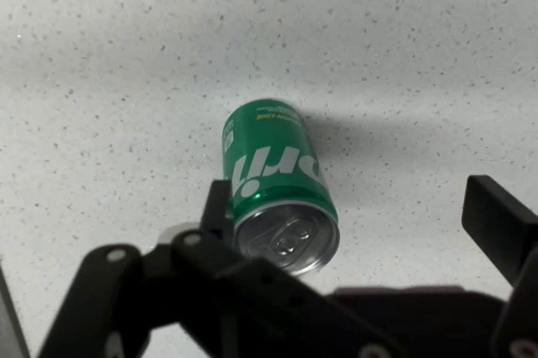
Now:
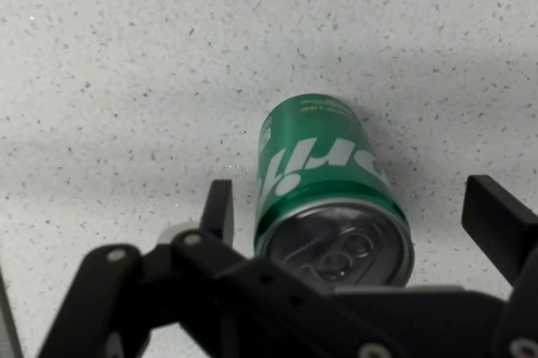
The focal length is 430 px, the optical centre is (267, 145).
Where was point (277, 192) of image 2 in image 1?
[242, 194]
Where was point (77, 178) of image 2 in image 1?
[63, 168]
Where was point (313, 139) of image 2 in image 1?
[267, 148]
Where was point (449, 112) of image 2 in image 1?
[374, 110]
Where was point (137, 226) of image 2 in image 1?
[117, 206]
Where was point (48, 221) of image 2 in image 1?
[37, 204]
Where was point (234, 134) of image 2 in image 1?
[200, 130]
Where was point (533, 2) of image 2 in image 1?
[438, 27]
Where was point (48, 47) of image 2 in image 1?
[34, 61]
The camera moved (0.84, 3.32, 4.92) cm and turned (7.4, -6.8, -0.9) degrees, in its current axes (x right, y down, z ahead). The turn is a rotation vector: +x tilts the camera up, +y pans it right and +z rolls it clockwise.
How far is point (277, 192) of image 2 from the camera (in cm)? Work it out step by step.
In image 1: (242, 194)
Lens distortion: small
Corrected for the turn = (242, 194) rotated by (-7.4, 6.8, 0.9) degrees = (292, 251)
Disparity in y = 251 − 192 = 59 px
Pixels from centre = 251 − 145 = 106 px
Depth = (focal length × move down − pixels from centre × move ahead) ÷ disparity = (430 × 3.32 − 106 × 4.92) ÷ 59 = (1427.6 − 521.52) ÷ 59 = 906.08 ÷ 59 = 15.4 cm
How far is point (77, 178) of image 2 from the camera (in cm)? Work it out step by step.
In image 1: (63, 168)
Lens distortion: small
Corrected for the turn = (63, 168) rotated by (-7.4, 6.8, 0.9) degrees = (119, 219)
Disparity in x = 119 − 77 = 42 px
Pixels from centre = 119 − 267 = -148 px
Depth = (focal length × move right − pixels from centre × move ahead) ÷ disparity = (430 × 0.84 − (-148) × 4.92) ÷ 42 = (361.2 − (-728.16)) ÷ 42 = 1089.36 ÷ 42 = 25.9 cm
